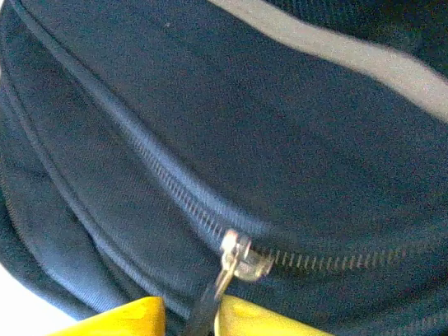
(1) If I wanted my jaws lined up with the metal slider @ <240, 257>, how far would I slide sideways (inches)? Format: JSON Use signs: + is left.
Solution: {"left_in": -0.5}
